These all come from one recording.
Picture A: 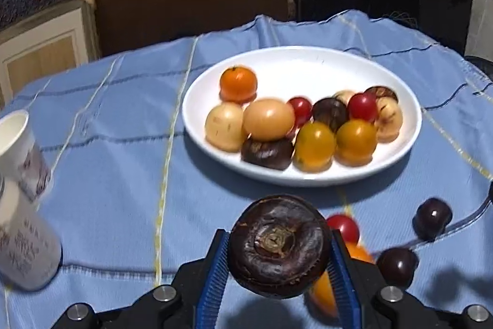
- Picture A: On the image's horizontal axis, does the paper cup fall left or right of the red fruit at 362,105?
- left
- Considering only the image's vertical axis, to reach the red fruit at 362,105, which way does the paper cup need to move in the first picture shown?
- up
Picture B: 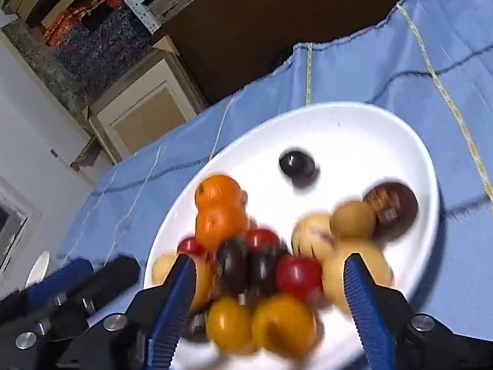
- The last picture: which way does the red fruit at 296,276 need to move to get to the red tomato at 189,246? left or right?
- left
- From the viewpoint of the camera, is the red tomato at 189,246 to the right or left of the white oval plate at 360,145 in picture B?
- left
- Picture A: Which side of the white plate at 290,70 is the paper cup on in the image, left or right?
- left
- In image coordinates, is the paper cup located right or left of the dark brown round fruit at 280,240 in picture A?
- left
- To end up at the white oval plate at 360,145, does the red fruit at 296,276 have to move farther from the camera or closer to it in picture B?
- farther
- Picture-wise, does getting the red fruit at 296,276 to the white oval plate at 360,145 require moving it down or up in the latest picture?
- up
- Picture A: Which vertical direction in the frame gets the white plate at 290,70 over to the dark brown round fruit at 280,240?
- down
